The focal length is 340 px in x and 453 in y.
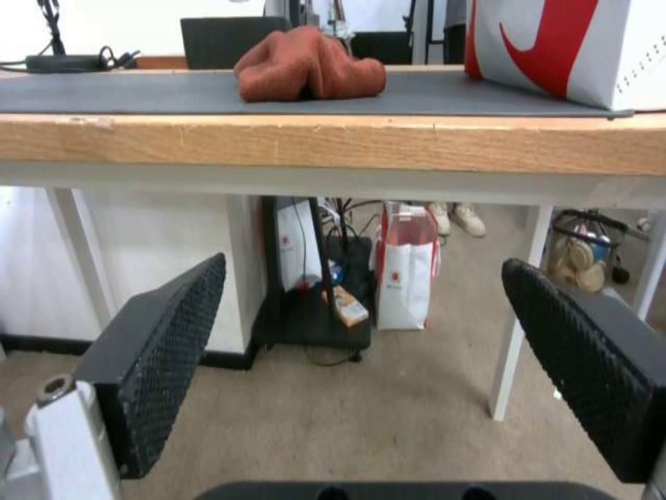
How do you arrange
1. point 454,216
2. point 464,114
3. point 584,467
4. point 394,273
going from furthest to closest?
point 454,216 → point 394,273 → point 584,467 → point 464,114

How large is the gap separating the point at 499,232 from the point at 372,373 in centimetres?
115.1

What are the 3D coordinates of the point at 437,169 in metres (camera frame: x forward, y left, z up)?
(0.216, -0.067, 0.040)

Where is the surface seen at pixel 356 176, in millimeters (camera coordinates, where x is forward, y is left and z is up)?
(233, -16, 39)

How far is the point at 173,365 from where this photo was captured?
95mm

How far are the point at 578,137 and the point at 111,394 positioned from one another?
0.248 m

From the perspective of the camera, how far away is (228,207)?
0.989 m

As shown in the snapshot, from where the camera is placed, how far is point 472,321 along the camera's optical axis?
1.313 meters

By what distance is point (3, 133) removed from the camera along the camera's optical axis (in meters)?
0.246

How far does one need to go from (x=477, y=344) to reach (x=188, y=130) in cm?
120.8

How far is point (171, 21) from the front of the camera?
2.862ft

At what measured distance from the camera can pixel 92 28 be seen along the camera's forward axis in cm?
90.8

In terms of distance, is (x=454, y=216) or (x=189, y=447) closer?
(x=189, y=447)

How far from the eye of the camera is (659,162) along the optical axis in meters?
0.202

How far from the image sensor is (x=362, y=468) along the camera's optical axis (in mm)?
877

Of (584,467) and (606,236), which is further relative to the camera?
(606,236)

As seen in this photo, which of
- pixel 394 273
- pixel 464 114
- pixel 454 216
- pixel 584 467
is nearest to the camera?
pixel 464 114

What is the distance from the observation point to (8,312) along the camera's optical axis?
1214 mm

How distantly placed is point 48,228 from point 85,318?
26.1 cm

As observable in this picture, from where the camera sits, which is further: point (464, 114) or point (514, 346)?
point (514, 346)

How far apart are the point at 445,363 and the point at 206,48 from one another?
1004mm

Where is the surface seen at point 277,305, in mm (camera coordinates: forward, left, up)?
(1219, 202, -146)

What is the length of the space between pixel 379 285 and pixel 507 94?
0.968 m
